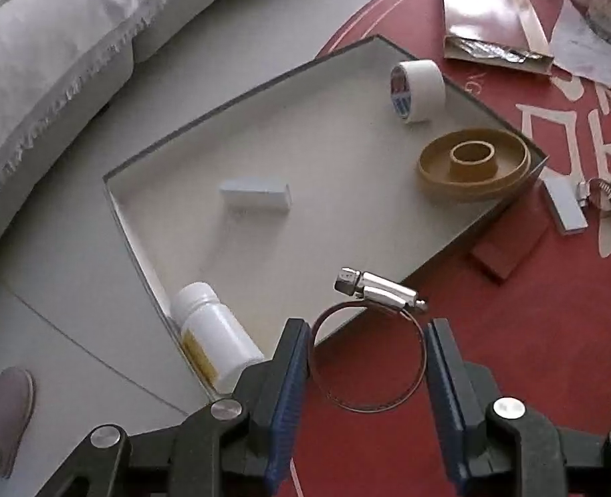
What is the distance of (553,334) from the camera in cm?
23.6

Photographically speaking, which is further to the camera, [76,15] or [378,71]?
[76,15]

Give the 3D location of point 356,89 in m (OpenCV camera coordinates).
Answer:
(0.045, -0.148, 0.364)

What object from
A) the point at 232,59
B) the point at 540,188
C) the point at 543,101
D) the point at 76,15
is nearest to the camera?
the point at 540,188

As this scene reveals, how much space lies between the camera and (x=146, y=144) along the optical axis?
0.99 metres

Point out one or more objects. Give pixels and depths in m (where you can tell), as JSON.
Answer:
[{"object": "red rug", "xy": [579, 374], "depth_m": 0.220}, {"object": "thin hose clamp", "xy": [370, 354], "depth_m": 0.247}, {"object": "white tray", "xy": [176, 201], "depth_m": 0.320}, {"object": "red slab", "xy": [510, 251], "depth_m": 0.260}, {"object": "tan ring dish", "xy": [473, 164]}]

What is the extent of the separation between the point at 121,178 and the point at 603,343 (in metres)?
0.39

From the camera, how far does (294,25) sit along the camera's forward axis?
1.22 meters

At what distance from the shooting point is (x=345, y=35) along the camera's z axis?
420mm

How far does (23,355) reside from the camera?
0.73m

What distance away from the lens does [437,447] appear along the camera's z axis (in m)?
0.21

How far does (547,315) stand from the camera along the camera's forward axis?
0.24m

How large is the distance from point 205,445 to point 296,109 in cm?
33.0

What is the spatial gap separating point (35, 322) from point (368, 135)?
0.84 meters

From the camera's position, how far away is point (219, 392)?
0.22 metres

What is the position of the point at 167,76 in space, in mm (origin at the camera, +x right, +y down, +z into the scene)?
(-435, -510, 1127)

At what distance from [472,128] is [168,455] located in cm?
32.5

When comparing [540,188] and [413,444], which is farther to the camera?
[540,188]
